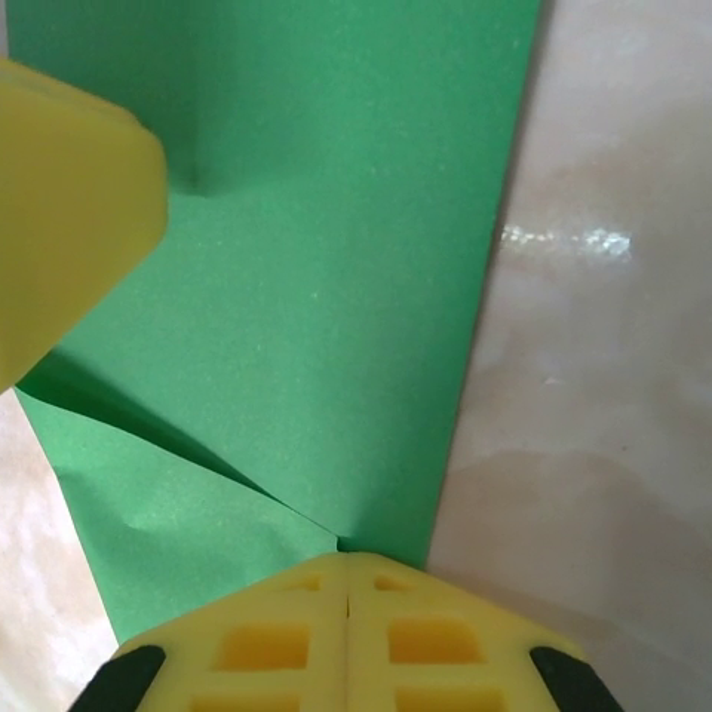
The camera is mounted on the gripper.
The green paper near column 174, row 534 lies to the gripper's left.
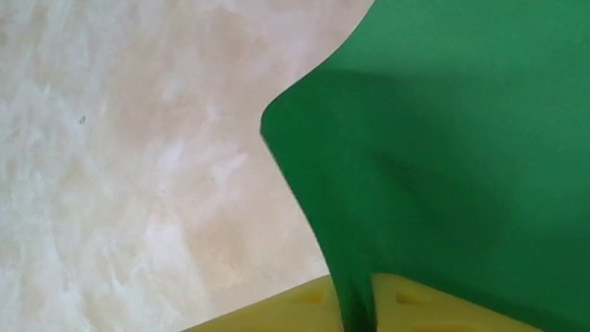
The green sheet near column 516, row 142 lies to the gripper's right.
